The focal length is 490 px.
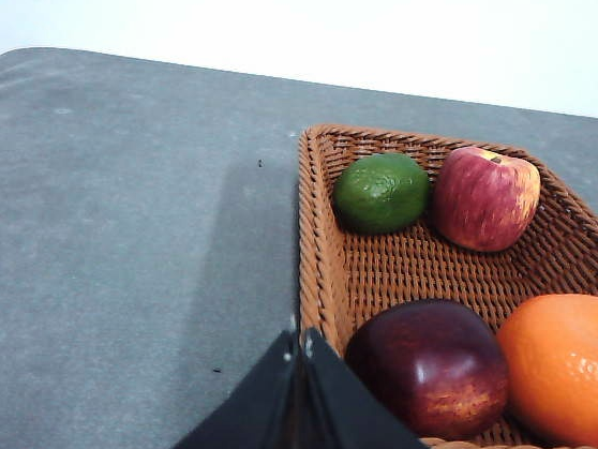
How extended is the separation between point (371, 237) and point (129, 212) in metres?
0.185

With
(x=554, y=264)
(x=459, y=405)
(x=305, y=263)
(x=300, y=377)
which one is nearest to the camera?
(x=300, y=377)

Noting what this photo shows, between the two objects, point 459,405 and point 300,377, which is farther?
point 459,405

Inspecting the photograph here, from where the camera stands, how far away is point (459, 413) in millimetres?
190

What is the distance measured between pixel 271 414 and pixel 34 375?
0.207 meters

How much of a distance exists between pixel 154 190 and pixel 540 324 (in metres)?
0.304

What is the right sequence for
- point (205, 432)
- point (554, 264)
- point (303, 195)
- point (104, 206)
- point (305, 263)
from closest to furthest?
1. point (205, 432)
2. point (305, 263)
3. point (303, 195)
4. point (554, 264)
5. point (104, 206)

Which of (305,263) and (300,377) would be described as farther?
(305,263)

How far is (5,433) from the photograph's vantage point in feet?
0.711

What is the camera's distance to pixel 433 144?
1.328 feet

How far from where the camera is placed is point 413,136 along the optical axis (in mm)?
405

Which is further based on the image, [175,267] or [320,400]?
[175,267]

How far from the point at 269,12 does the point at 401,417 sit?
60.4 cm

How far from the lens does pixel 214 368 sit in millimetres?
261

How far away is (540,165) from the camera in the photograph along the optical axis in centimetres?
38.2

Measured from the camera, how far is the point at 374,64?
70.4 centimetres

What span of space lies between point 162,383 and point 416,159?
0.266 meters

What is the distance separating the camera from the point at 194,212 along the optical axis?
385mm

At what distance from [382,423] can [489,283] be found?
0.921ft

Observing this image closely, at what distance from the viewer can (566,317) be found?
0.732ft

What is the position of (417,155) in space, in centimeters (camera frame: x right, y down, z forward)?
(9.9, -5.7, 40.6)

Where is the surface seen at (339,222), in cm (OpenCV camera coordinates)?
(3.0, -0.2, 36.3)

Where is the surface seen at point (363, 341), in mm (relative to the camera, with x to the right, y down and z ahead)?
(29, 52, 214)
